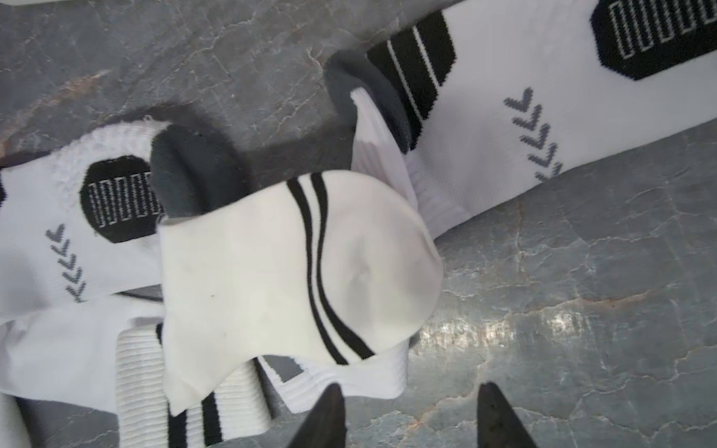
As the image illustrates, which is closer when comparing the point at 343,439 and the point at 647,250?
the point at 343,439

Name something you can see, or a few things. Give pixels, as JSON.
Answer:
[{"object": "ribbed striped sock", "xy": [188, 417]}]

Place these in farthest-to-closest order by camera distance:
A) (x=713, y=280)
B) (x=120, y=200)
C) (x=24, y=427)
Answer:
1. (x=24, y=427)
2. (x=120, y=200)
3. (x=713, y=280)

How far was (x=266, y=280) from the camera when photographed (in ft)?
0.54

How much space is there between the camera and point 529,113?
0.15 meters

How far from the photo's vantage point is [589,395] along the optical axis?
0.545 ft

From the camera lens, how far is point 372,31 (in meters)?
0.18

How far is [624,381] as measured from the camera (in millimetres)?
160

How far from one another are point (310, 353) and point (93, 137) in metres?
0.16

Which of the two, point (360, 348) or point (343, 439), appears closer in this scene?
point (343, 439)

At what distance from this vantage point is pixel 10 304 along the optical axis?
0.787 feet

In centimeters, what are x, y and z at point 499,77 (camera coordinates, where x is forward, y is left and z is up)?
(15.4, -6.7, 6.4)

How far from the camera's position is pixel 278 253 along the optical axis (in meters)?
0.16

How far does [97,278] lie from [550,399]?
271 millimetres

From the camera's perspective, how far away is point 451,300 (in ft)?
0.59

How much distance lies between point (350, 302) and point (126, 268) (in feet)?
0.54

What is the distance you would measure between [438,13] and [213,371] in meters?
0.19

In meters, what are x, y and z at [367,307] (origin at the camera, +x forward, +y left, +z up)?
(0.135, -0.005, -0.030)
